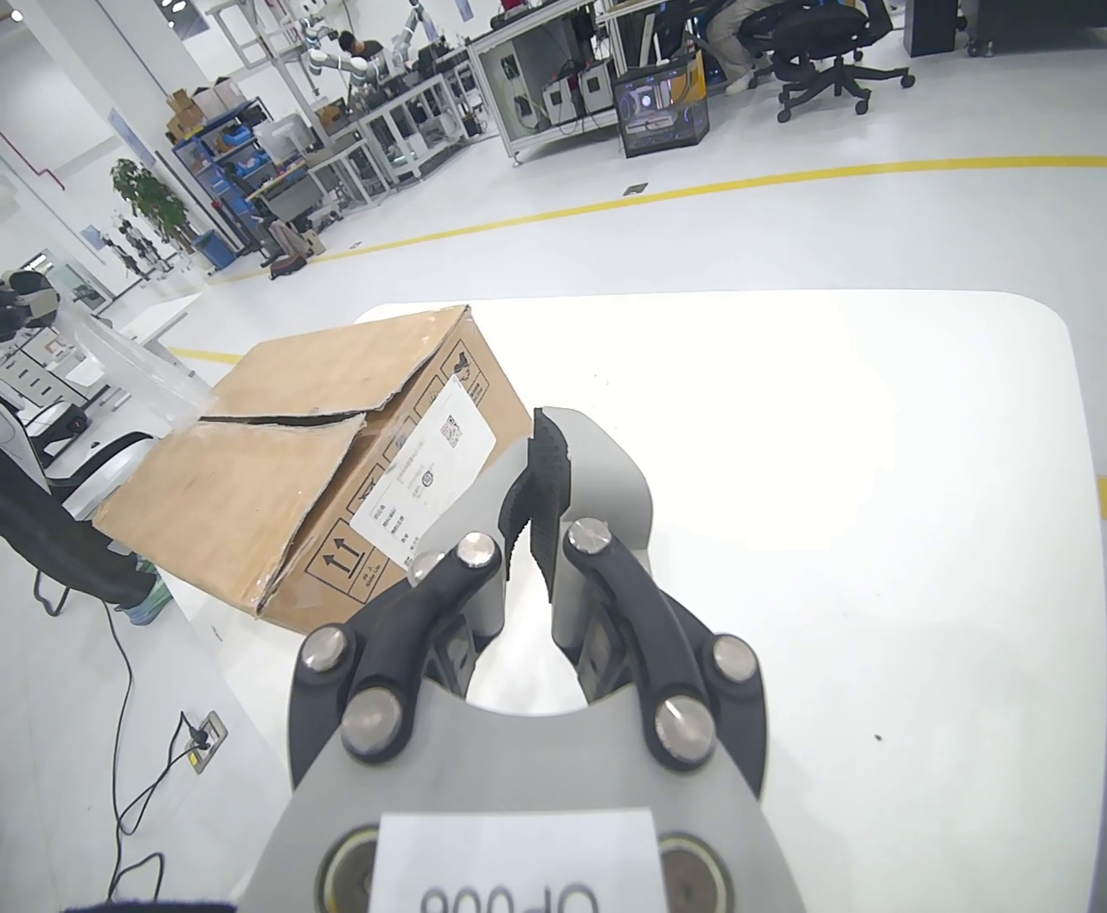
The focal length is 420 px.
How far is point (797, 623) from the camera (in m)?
0.240
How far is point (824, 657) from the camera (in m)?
0.224
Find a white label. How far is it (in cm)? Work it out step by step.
Location: (451, 442)
Endpoints: (376, 547), (477, 408)
Apparent size = sqrt((477 - 376)^2 + (547 - 408)^2) = 172 px
True size: about 12.7 cm
Distance from the camera = focal length * true size / apparent size = 420 * 12.7 / 172 = 31.0 cm
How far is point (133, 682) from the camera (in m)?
1.270
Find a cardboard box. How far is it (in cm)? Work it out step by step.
Location: (266, 505)
Endpoints: (202, 589), (471, 317)
Apparent size = sqrt((471 - 202)^2 + (589 - 317)^2) = 383 px
True size: about 23.9 cm
Distance from the camera = focal length * true size / apparent size = 420 * 23.9 / 383 = 26.2 cm
